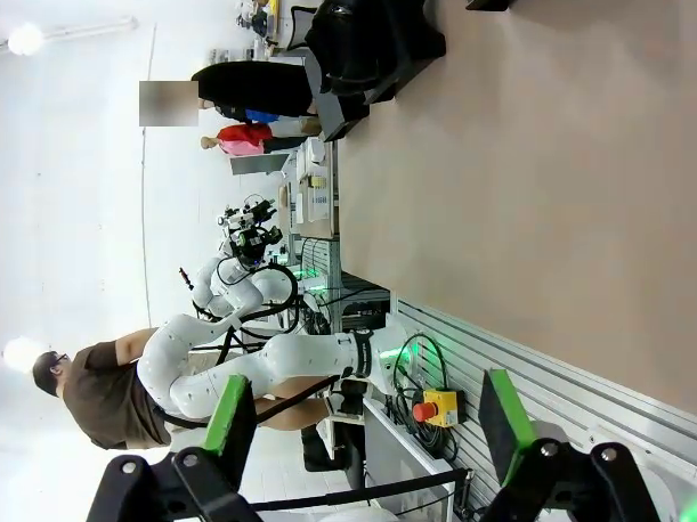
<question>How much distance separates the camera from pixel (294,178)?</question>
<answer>About 10.8 ft</answer>
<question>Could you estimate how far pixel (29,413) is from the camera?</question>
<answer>About 12.6 ft</answer>
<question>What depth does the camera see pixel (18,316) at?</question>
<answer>About 12.8 ft</answer>
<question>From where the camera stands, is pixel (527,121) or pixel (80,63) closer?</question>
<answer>Pixel (527,121)</answer>
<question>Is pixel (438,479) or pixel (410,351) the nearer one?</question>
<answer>Pixel (438,479)</answer>
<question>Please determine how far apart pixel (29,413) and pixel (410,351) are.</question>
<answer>About 17.5 ft</answer>
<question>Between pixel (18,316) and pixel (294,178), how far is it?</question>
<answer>About 12.9 ft</answer>
